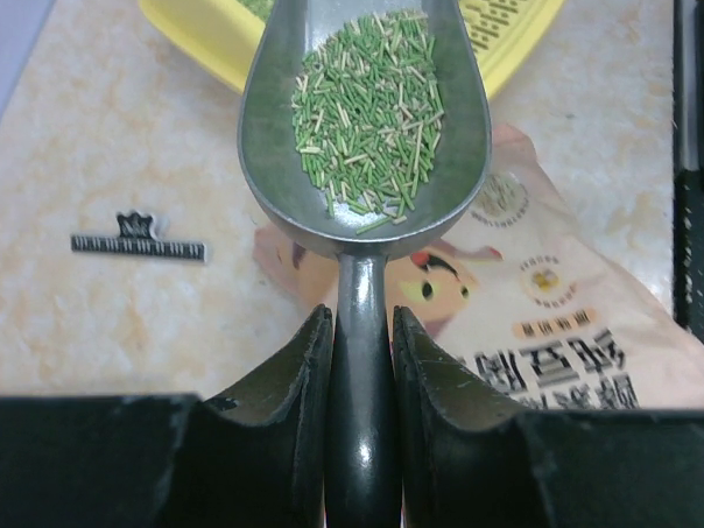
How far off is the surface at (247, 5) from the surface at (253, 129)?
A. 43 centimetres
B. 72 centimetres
A
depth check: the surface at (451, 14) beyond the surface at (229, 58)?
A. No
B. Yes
A
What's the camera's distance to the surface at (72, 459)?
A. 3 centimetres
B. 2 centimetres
A
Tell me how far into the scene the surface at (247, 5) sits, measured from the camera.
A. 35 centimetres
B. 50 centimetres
B
